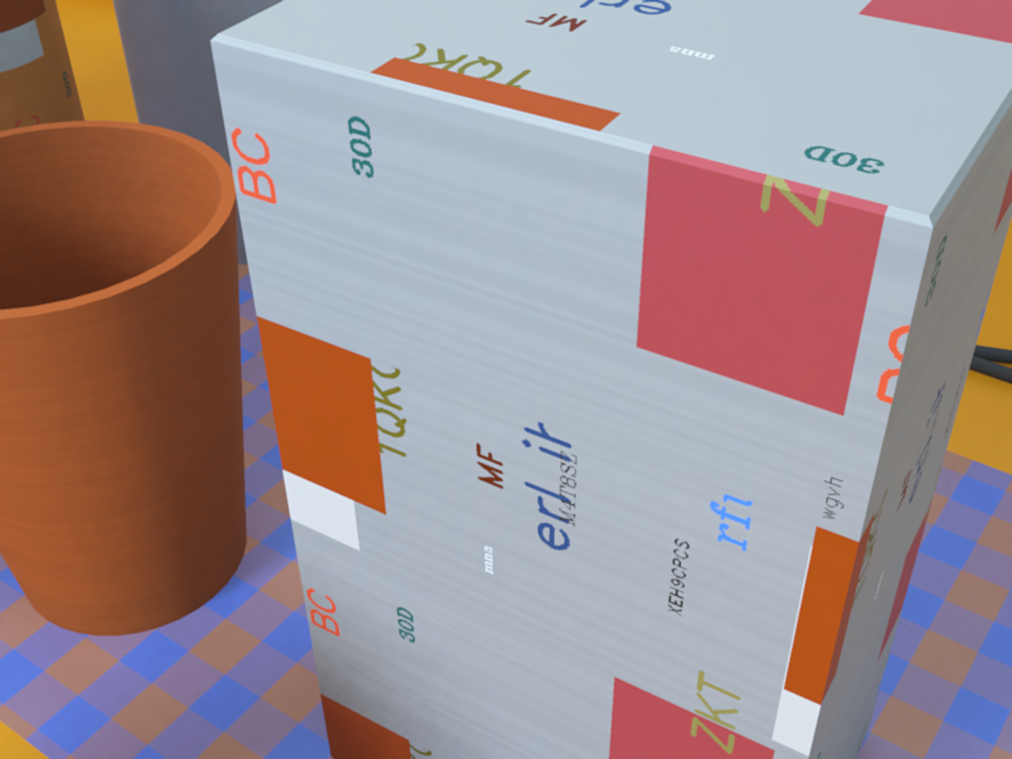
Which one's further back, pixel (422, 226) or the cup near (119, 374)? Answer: cup near (119, 374)
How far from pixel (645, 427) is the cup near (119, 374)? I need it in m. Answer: 0.121
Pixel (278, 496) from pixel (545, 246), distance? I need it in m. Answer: 0.192
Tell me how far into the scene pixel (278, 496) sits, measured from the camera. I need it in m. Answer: 0.325
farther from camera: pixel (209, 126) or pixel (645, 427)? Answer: pixel (209, 126)
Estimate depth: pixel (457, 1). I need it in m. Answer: 0.170
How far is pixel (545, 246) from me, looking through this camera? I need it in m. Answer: 0.151
